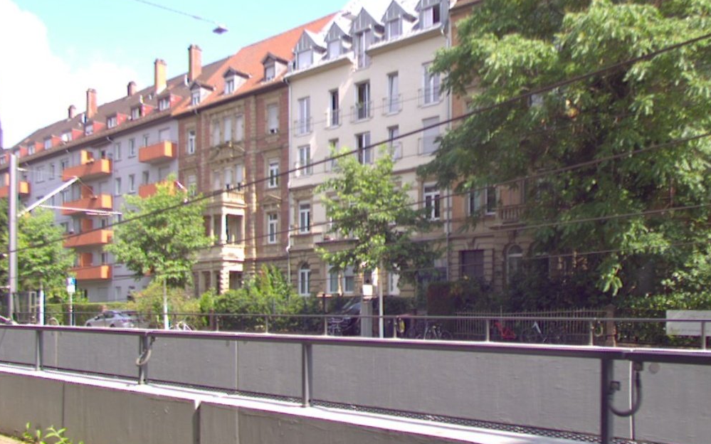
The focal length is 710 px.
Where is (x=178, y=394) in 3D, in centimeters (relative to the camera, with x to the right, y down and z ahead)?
(-478, 454, 1908)

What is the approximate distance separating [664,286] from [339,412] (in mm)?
14923

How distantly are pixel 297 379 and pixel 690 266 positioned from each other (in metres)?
15.8

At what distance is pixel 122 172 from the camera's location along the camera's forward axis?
59654 mm

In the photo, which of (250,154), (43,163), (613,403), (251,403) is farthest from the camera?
(43,163)

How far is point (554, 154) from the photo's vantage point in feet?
89.5

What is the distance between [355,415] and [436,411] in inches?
84.2

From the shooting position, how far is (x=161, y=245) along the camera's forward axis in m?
36.8

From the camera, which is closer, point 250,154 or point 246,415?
point 246,415

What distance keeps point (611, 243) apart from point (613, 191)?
179 centimetres

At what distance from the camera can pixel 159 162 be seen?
55073 mm

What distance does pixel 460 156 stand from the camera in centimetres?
2421

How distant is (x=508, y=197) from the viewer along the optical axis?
34.3 meters

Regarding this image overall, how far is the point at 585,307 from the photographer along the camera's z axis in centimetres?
2535

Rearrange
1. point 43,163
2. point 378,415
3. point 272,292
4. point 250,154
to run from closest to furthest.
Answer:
1. point 378,415
2. point 272,292
3. point 250,154
4. point 43,163

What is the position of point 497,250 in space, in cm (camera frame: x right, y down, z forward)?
(641, 127, 3177)

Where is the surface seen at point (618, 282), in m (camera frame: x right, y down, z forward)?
(8.42, 1.89, 22.30)

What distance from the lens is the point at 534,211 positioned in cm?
2893

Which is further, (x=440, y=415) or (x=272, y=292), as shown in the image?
(x=272, y=292)

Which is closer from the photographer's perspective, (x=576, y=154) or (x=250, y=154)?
(x=576, y=154)

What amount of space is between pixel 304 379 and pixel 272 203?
30875 millimetres

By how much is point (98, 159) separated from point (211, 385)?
49355 mm

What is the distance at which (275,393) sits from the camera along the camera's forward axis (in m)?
16.3
